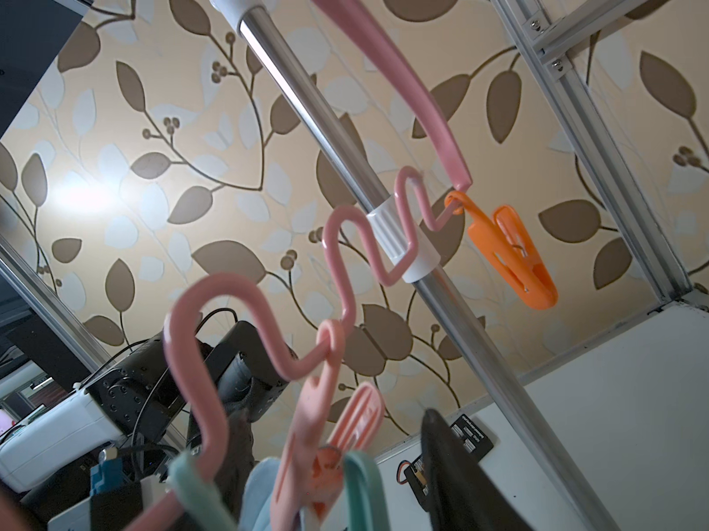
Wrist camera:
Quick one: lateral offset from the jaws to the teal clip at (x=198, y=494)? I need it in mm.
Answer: Left 30 mm
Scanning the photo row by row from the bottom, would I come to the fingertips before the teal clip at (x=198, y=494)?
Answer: No
